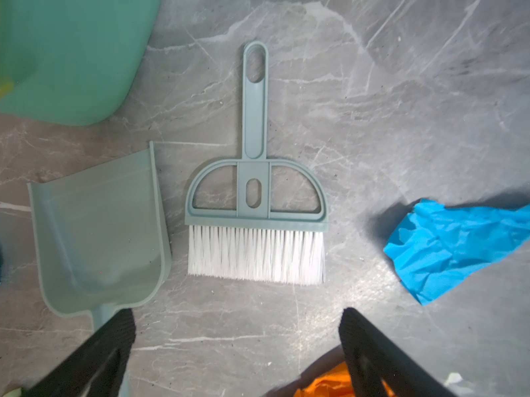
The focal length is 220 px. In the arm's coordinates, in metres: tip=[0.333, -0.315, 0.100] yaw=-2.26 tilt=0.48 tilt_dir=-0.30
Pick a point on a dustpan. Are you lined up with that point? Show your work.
Dustpan: at (103, 248)
Where the gripper would land: (256, 261)
Gap right in the picture: about -0.140 m
Gap up in the picture: about 0.002 m
Picture right, in the arm's axes = (cos(yaw), sin(yaw)) = (cos(-2.26), sin(-2.26)) = (-0.636, -0.772)
Picture up, in the arm's axes = (-sin(yaw), cos(yaw)) = (0.772, -0.636)
Move = gap right * picture right + gap up * picture up = -0.140 * (-0.636, -0.772) + 0.002 * (0.772, -0.636) = (0.091, 0.107) m
Target = tip + move = (0.333, -0.315) + (0.091, 0.107) = (0.424, -0.208) m
Distance to move = sqrt(0.091^2 + 0.107^2) = 0.140 m
Lined up (within 0.02 m)? 0.140 >= 0.02, so no
